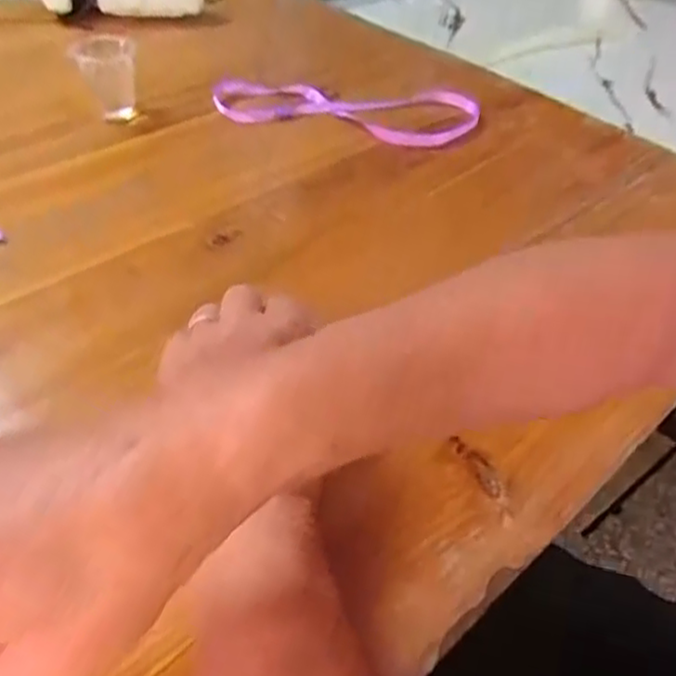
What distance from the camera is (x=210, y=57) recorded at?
77.6 cm

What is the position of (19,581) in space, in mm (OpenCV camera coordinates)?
(-78, 60, 165)

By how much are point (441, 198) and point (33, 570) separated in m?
0.43

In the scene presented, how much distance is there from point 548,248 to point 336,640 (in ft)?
0.56

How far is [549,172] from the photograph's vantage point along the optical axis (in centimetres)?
54.6

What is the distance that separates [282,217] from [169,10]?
1.276 ft

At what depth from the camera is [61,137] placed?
1.825 feet

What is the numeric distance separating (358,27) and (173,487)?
0.78 meters

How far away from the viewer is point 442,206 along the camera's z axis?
532 mm

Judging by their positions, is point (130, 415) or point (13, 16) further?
point (13, 16)

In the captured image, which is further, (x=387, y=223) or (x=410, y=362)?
(x=387, y=223)

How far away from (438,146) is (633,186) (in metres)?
0.17

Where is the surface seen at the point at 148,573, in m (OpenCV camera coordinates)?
(-0.049, 0.061, 0.176)

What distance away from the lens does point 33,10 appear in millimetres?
726

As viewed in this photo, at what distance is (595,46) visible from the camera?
101.5 centimetres

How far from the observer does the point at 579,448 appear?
0.35 m

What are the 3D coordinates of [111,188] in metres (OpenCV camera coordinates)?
(-0.168, -0.111, 0.503)

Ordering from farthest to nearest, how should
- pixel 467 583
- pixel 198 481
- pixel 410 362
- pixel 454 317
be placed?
pixel 467 583, pixel 454 317, pixel 410 362, pixel 198 481

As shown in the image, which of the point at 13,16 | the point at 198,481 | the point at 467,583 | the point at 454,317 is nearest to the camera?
the point at 198,481

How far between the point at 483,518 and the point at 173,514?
0.637 feet

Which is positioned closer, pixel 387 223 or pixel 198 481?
pixel 198 481

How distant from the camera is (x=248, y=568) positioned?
0.840ft

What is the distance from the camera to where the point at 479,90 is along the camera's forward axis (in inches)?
29.45
